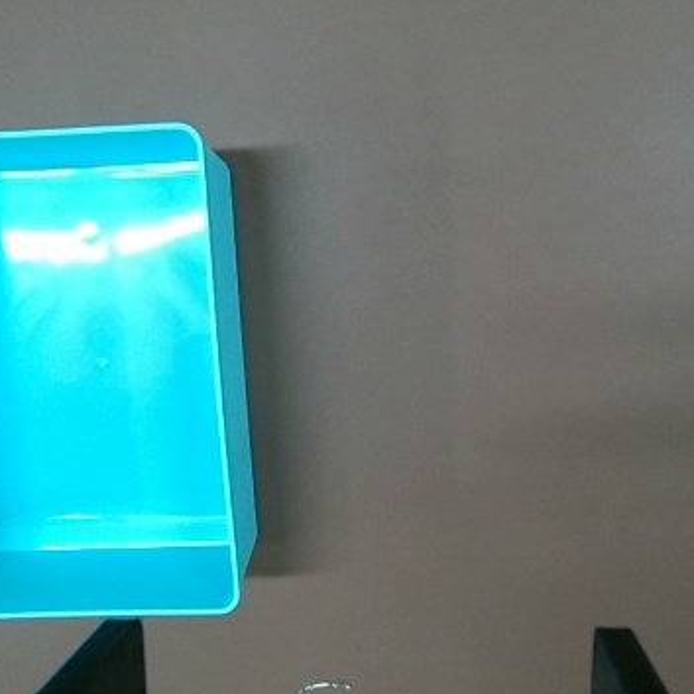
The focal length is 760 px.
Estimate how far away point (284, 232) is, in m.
0.572
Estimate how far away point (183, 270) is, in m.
0.577
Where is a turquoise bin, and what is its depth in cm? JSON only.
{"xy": [42, 303], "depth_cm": 58.2}
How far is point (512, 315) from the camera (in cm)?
57.9
